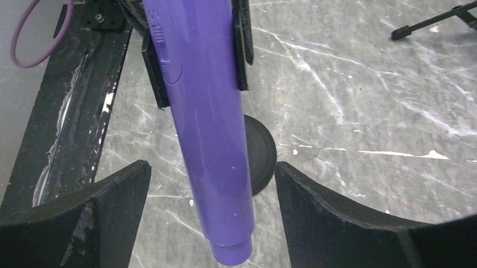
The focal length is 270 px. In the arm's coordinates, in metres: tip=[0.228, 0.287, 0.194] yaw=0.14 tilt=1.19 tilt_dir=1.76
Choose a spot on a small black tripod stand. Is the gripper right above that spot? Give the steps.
Small black tripod stand: at (460, 12)
Where the gripper would land: (210, 167)
Error right in the picture ≈ 0.276 m
Error up in the picture ≈ 0.210 m
Picture right, in the arm's axes = (cos(yaw), sin(yaw)) = (cos(0.14), sin(0.14)) = (0.990, 0.140)
Picture up, in the arm's axes = (-sin(yaw), cos(yaw)) = (-0.140, 0.990)
Move = error right · picture right + error up · picture up = 0.276 · (0.990, 0.140) + 0.210 · (-0.140, 0.990) = (0.244, 0.247) m
Target = tip + move = (0.228, 0.287) + (0.244, 0.247) = (0.472, 0.534) m
Distance to move = √(0.244² + 0.247²) = 0.347 m
Lined up (within 0.02 m)? 0.347 ≥ 0.02, so no
